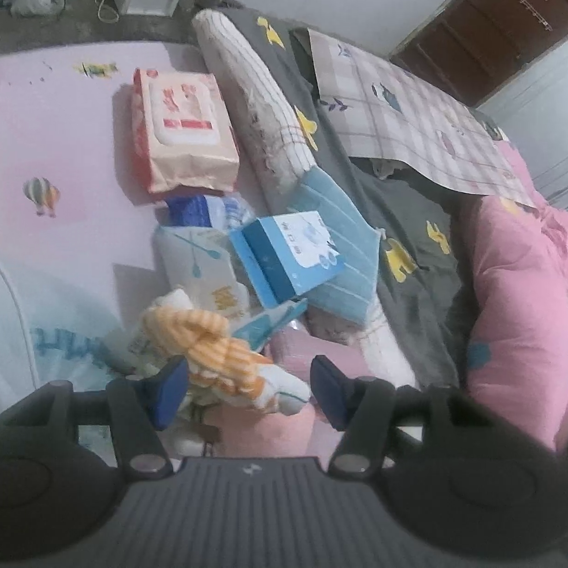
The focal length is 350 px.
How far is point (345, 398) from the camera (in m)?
0.098
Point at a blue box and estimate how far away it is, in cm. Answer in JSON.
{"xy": [287, 255], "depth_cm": 27.7}
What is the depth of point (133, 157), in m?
0.355
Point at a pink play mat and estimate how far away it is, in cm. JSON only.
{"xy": [15, 119], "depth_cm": 31.3}
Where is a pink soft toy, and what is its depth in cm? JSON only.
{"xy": [260, 434], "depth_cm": 26.0}
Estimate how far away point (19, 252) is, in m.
0.279
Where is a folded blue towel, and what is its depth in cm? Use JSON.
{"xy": [340, 240], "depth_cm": 36.5}
